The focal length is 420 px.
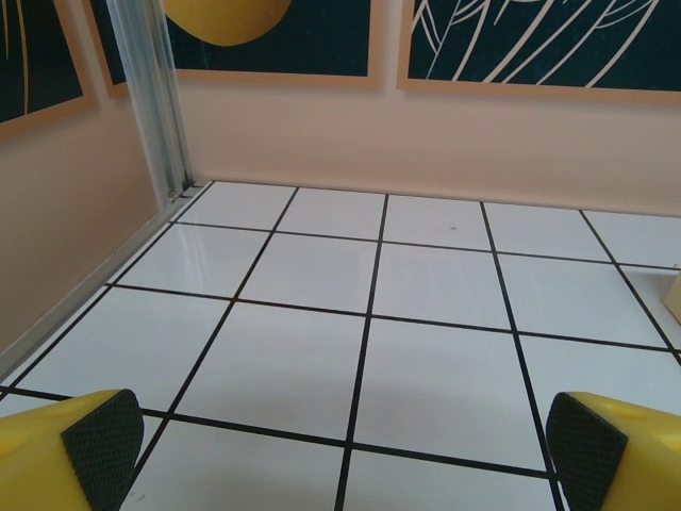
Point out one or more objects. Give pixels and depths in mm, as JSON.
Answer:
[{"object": "back wall", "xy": [426, 138], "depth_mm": 461}, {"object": "metal post", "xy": [149, 96], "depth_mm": 451}]

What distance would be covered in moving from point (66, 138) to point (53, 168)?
0.105 feet

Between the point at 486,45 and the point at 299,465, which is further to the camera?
the point at 486,45

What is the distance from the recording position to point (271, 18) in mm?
424

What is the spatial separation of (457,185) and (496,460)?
0.34m

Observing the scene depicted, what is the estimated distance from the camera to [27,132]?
325 mm

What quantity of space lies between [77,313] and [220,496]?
18.1cm

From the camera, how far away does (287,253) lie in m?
0.36

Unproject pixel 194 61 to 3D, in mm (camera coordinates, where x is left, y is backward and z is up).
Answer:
(158, -458, 216)

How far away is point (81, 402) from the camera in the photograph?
0.274 ft

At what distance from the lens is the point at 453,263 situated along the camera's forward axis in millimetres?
352

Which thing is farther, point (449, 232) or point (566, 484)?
point (449, 232)

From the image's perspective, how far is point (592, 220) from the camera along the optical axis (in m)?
0.41

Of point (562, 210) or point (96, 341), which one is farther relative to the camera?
point (562, 210)

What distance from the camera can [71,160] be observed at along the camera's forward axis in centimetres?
36.7

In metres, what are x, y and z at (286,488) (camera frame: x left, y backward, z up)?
(0.024, -0.197, -0.108)

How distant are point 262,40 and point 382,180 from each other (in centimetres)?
19.7

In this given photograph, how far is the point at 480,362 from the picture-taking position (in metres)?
0.26
